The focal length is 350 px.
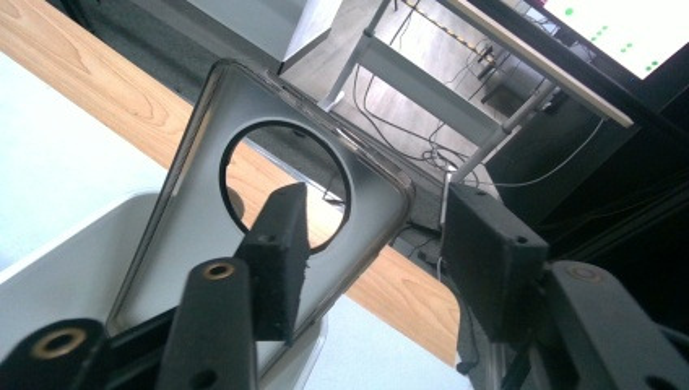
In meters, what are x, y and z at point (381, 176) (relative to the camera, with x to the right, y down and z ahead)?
(0.012, -0.006, 0.116)

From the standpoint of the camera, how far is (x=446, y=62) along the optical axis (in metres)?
2.751

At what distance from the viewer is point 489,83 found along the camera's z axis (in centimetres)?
278.8

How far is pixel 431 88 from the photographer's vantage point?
1564mm

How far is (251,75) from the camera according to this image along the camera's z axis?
0.118 meters

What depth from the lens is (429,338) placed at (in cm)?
31.6

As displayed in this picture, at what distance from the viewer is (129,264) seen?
0.558 feet

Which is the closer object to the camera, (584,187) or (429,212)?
(584,187)

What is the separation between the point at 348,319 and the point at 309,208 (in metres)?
0.123

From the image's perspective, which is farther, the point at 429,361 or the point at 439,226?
the point at 439,226

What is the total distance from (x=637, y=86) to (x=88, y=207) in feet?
5.446

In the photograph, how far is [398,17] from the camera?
205.7cm

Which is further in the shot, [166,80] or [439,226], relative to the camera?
[439,226]

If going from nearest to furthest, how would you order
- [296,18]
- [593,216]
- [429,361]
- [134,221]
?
[134,221]
[429,361]
[593,216]
[296,18]

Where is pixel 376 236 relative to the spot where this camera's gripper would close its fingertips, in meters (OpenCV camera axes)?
(0.003, 0.008, 0.012)

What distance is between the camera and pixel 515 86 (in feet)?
8.934

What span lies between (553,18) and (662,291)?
1008 millimetres

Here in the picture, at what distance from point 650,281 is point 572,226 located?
0.927ft

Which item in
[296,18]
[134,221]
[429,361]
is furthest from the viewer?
[296,18]

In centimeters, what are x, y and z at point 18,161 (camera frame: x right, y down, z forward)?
(-20.7, -2.1, 22.4)

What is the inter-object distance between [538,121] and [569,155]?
12.89 inches

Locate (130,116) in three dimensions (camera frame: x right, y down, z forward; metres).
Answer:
(-0.192, -0.071, 0.317)

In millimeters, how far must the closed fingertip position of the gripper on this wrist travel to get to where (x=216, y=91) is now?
68

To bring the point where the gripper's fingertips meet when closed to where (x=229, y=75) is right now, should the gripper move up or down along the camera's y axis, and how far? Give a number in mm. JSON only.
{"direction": "up", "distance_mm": 47}

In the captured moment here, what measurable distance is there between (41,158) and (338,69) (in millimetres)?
1985

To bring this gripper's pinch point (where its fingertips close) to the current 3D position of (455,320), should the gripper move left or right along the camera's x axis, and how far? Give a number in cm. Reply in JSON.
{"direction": "right", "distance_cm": 10.2}

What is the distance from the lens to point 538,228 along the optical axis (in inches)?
57.16
